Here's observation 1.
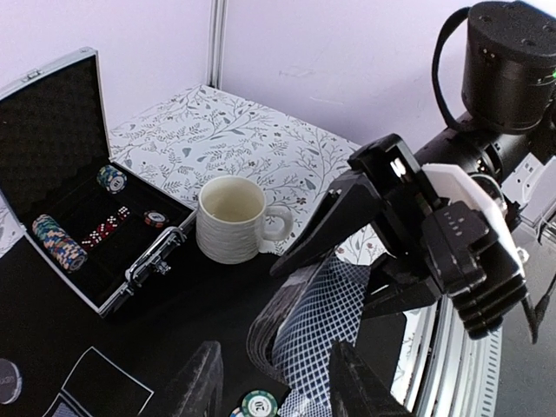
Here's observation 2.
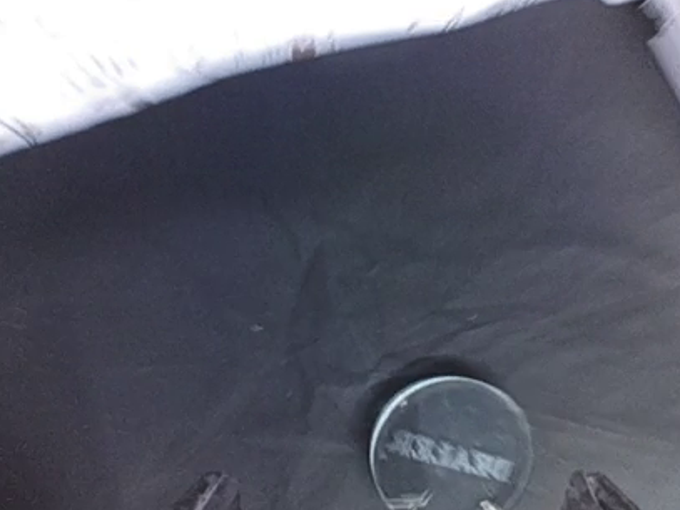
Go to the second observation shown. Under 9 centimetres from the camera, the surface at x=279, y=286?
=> No.
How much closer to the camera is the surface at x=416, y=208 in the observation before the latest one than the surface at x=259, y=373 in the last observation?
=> 6.1 centimetres.
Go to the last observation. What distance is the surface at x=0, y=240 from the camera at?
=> 20.8 centimetres.
